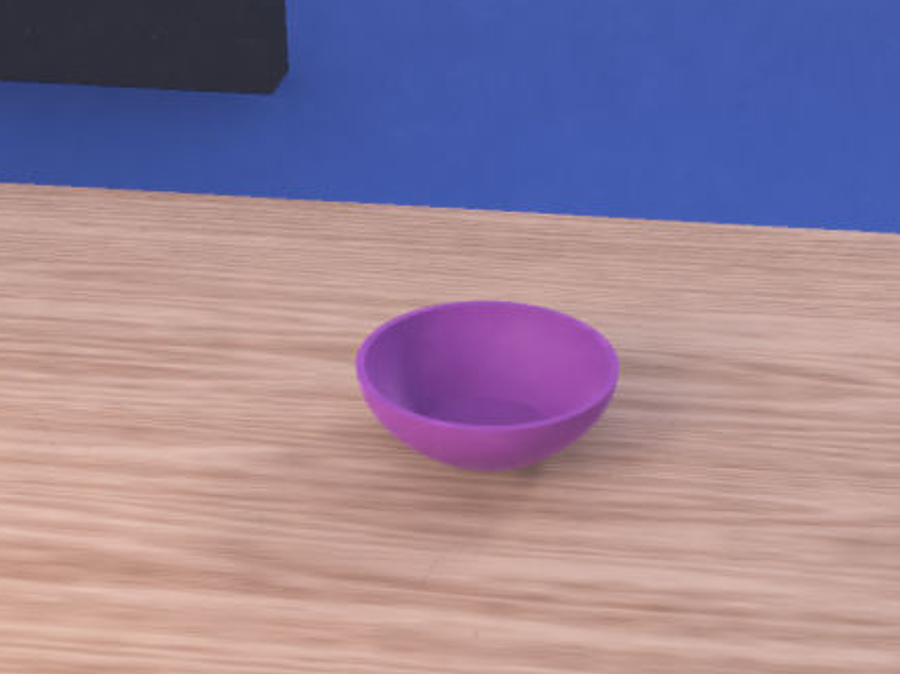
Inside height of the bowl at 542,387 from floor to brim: 1.2 in
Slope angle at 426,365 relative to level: 50 degrees
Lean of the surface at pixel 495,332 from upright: 26 degrees
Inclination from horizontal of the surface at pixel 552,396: 41 degrees
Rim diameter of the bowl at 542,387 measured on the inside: 3.5 in
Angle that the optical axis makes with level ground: 29 degrees
